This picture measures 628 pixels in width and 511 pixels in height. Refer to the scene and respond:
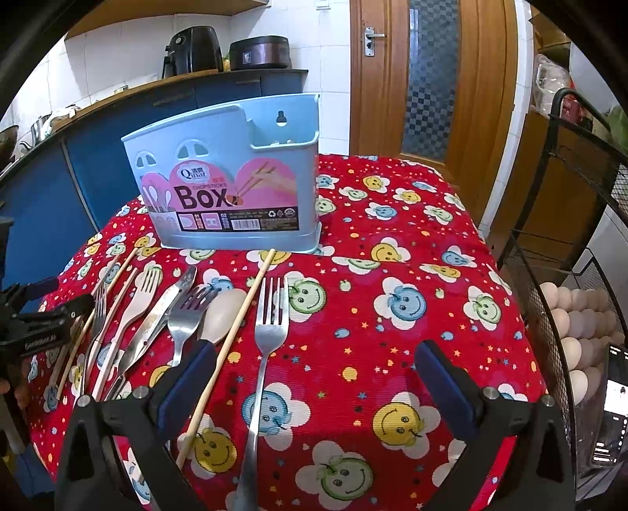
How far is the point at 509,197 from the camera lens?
0.82 metres

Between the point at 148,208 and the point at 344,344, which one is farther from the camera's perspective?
the point at 148,208

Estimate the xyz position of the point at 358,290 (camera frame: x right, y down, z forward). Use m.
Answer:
(0.031, 0.013, 0.173)

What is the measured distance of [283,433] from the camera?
109mm

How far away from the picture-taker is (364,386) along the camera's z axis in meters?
0.13

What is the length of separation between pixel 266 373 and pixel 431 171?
38.6 cm

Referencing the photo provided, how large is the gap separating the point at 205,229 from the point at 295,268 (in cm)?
10.0

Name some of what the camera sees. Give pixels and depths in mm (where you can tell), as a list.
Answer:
- pale spoon [221, 315]: 160 mm
- box [223, 185]: 175 mm
- knife [165, 311]
- long chopstick [235, 330]: 154 mm
- steel fork [269, 338]: 156 mm

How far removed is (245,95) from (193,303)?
987 mm

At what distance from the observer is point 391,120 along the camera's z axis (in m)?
1.04

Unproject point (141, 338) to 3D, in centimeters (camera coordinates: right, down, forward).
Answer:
(-13.5, 5.1, 14.6)

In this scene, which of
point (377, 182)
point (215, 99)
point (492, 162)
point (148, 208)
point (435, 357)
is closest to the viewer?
point (435, 357)

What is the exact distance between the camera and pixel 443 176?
1.12m

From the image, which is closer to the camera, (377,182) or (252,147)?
(252,147)

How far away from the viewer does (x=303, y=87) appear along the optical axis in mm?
1094

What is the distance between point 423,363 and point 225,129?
190mm

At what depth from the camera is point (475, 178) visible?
3.382 ft

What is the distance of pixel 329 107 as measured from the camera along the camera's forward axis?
1.14m
